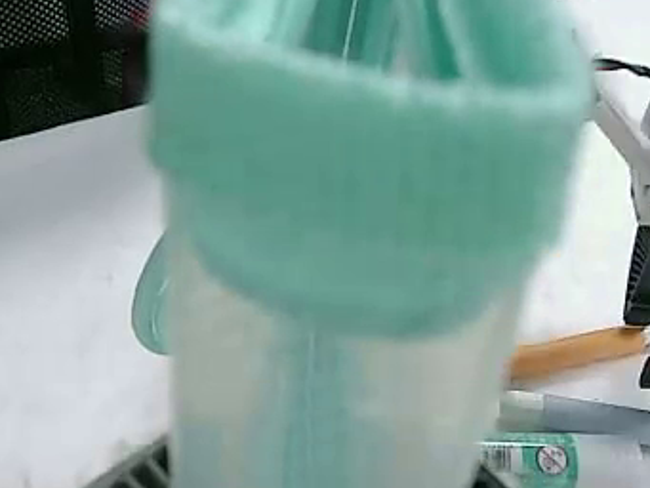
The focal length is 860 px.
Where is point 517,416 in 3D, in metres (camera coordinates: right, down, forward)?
(0.068, 0.061, 0.307)

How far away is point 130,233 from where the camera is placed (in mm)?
394

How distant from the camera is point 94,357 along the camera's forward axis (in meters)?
0.33

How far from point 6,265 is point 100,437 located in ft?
0.37

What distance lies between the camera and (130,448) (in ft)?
0.97

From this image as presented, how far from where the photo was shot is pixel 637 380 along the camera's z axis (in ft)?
1.07

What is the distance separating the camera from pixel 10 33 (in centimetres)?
55.8

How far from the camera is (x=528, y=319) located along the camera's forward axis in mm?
353

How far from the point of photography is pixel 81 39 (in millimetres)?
575

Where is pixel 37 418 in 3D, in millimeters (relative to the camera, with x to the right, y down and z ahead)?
(-104, 63, 305)

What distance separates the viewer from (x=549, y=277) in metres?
0.37

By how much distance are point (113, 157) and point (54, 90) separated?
0.573 ft

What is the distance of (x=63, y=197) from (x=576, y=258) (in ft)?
0.79

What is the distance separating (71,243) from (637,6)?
0.43m

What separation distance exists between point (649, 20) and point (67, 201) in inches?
15.86

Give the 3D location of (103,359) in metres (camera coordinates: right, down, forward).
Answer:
(-0.086, 0.045, 0.329)

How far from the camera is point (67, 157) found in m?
0.45

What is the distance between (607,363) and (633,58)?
10.93 inches
